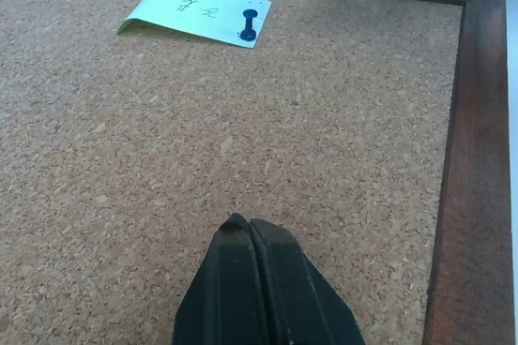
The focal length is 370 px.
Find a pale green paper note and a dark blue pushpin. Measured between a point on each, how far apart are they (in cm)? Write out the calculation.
Pale green paper note: at (185, 4), depth: about 18.9 cm
Dark blue pushpin: at (248, 35), depth: about 17.2 cm
Gap in the image plane: about 3.9 cm
Depth gap = 18.9 - 17.2 = 1.7 cm
Straight-line distance = sqrt(gap in the image plane^2 + depth gap^2) = sqrt(3.9^2 + 1.7^2) = 4.3 cm
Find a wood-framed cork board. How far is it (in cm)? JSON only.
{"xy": [66, 144], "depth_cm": 13.2}
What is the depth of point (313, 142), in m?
0.127
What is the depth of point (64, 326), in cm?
9.0
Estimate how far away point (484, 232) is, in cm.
10.1
